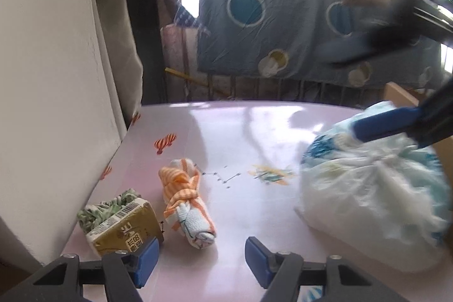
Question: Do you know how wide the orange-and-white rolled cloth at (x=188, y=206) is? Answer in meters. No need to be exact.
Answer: Around 0.05m.

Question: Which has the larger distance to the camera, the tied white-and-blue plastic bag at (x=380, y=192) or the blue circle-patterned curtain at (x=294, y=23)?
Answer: The blue circle-patterned curtain.

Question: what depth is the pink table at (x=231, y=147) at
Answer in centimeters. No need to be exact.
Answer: Around 40cm.

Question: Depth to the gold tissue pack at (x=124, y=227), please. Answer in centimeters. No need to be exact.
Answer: Around 22cm.

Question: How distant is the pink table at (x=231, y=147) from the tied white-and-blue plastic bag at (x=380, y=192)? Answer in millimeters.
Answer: Around 256mm.

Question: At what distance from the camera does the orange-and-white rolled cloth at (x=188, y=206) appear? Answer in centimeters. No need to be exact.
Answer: Around 26cm.

